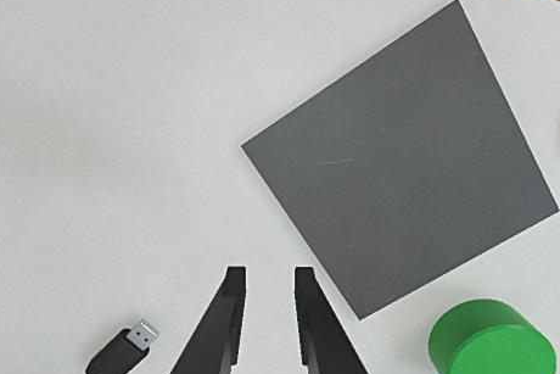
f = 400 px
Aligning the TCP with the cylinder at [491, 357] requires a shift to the right.
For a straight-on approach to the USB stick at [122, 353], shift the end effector 8 centimetres to the left and 7 centimetres down.
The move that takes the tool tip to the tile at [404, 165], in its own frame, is 6 centimetres to the right, 3 centimetres up and 6 centimetres forward.
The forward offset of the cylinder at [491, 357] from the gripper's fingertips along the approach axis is 4 centimetres.
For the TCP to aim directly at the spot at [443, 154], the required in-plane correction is 8 centimetres to the right and 3 centimetres up.
